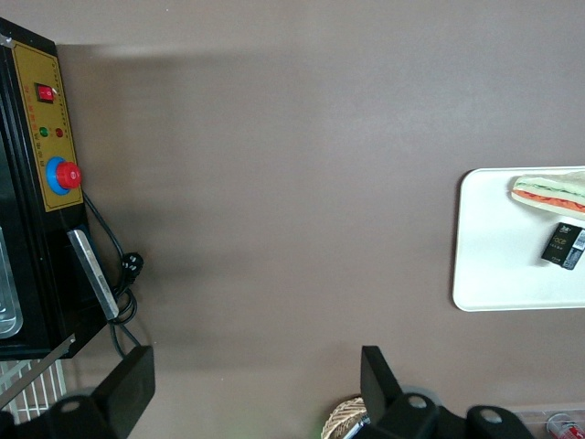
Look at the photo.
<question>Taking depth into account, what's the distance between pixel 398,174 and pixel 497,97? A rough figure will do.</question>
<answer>Approximately 20 cm.</answer>
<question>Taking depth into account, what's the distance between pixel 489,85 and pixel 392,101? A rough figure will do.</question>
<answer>Approximately 16 cm.</answer>
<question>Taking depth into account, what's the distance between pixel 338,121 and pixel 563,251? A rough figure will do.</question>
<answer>Approximately 42 cm.</answer>
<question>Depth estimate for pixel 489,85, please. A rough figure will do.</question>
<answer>Approximately 56 cm.</answer>
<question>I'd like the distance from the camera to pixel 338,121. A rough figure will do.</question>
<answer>Approximately 57 cm.</answer>
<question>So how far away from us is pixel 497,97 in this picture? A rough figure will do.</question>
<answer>Approximately 57 cm.</answer>
